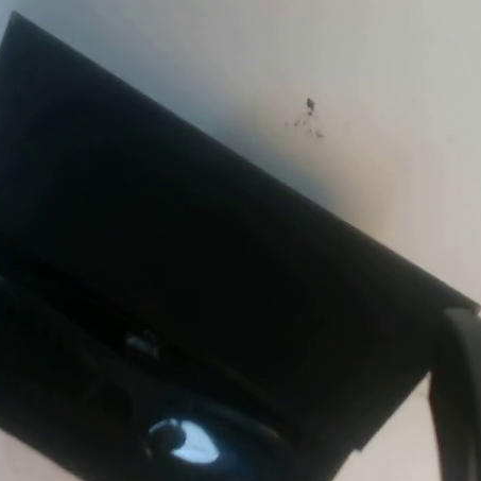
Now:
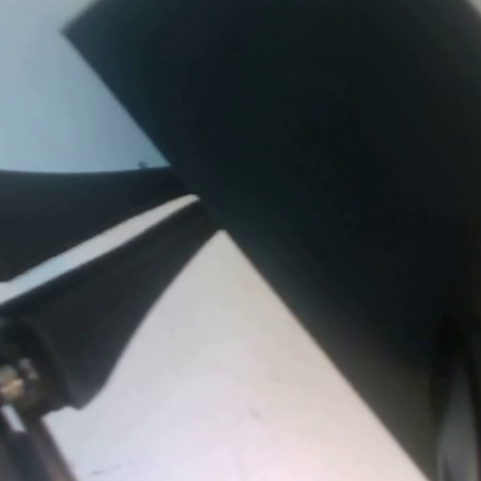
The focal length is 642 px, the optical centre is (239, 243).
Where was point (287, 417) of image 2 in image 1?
out of view
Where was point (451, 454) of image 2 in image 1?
on the gripper
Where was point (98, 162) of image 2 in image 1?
out of view
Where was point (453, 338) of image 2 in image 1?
on the gripper
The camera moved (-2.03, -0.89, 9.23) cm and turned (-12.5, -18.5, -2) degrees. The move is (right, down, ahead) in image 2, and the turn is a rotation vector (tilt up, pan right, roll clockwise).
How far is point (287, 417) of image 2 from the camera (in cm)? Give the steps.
In image 1: out of view, so can't triangulate
Depth ≈ 21.6 cm
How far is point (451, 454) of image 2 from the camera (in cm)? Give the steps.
In image 1: it moves with the camera, so can't triangulate
Depth ≈ 10.7 cm
